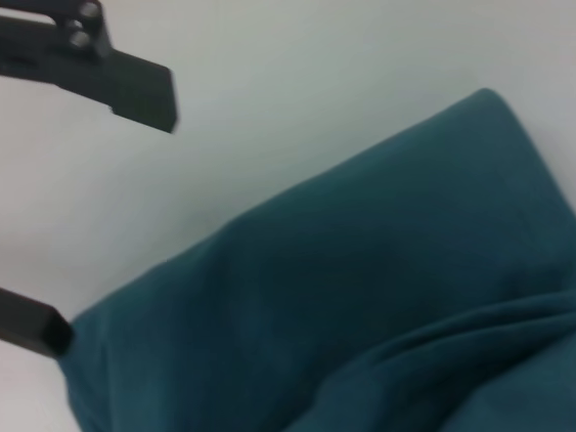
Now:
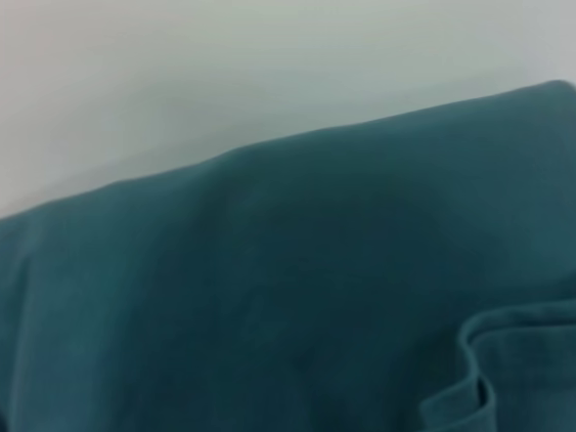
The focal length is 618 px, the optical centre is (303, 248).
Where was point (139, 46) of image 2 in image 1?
[146, 150]
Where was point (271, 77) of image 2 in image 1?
[250, 146]
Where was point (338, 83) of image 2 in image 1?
[304, 135]
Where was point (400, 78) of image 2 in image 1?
[357, 114]
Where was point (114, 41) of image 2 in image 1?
[127, 151]
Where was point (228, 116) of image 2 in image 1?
[222, 188]
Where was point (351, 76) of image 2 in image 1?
[314, 125]
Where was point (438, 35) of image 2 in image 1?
[384, 65]
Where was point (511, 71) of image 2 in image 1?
[455, 78]
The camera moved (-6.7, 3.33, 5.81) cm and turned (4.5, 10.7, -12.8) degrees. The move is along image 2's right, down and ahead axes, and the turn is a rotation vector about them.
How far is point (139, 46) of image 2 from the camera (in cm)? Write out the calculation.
Same point in image 1: (146, 150)
Lens distortion: small
Without the rotation = (146, 150) rotated by (-4.5, -10.7, 12.8) degrees = (42, 147)
Shift in y = 147 − 46 = 101 px
Pixels from centre = 147 − 248 = -101 px
Depth = (focal length × move down − pixels from centre × move ahead) ÷ shift = (618 × 3.33 − (-101) × 5.81) ÷ 101 = (2057.94 − (-586.81)) ÷ 101 = 2644.75 ÷ 101 = 26.2 cm
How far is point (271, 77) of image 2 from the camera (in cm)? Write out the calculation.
Same point in image 1: (250, 146)
Lens distortion: small
Without the rotation = (250, 146) rotated by (-4.5, -10.7, 12.8) degrees = (152, 170)
Shift in x = 152 − 271 = -119 px
Pixels from centre = 152 − 303 = -151 px
Depth = (focal length × move right − pixels from centre × move ahead) ÷ shift = (618 × (-6.7) − (-151) × 5.81) ÷ (-119) = (-4140.6 − (-877.31)) ÷ (-119) = -3263.29 ÷ (-119) = 27.4 cm
